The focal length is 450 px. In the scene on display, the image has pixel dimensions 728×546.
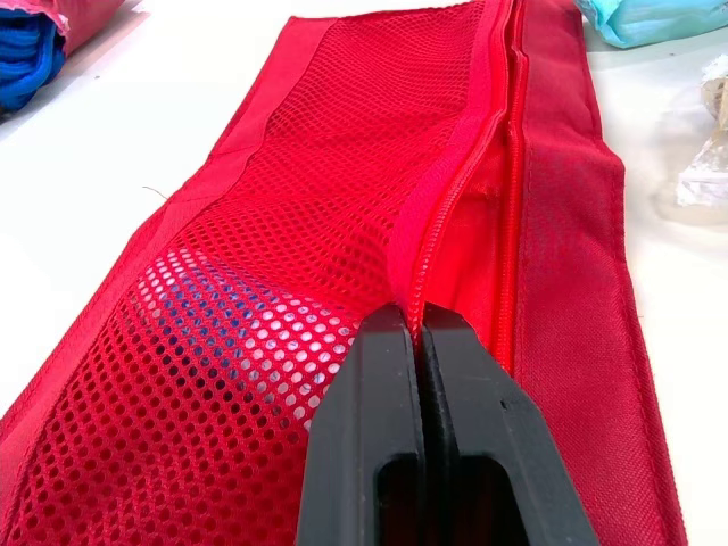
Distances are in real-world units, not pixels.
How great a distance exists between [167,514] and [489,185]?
0.417 ft

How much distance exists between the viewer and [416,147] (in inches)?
6.56

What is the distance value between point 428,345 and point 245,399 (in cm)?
4.8

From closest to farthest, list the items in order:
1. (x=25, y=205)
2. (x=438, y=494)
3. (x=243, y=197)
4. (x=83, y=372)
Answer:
1. (x=438, y=494)
2. (x=83, y=372)
3. (x=243, y=197)
4. (x=25, y=205)

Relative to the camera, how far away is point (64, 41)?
0.30 meters

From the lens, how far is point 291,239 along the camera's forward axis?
140 millimetres

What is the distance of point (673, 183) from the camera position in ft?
0.50

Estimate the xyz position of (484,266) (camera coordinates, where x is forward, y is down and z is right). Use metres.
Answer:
(0.129, -0.003, 0.034)

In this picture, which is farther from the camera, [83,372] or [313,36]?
[313,36]

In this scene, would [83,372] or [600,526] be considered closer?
[600,526]

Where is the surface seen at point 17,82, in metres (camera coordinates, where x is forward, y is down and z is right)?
(0.276, -0.122, -0.219)

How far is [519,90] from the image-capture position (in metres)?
0.17

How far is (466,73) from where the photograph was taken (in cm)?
19.5

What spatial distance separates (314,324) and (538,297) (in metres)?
0.06

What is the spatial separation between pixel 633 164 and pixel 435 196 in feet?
0.32

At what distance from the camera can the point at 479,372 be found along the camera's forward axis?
68mm

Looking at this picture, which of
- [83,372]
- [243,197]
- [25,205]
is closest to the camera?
[83,372]

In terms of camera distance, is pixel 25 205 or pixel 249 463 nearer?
pixel 249 463

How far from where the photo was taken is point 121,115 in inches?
10.42

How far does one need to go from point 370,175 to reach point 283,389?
8.9 centimetres

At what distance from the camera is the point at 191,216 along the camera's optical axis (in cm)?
16.3

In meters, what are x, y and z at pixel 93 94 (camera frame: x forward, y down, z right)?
(0.294, -0.121, -0.183)
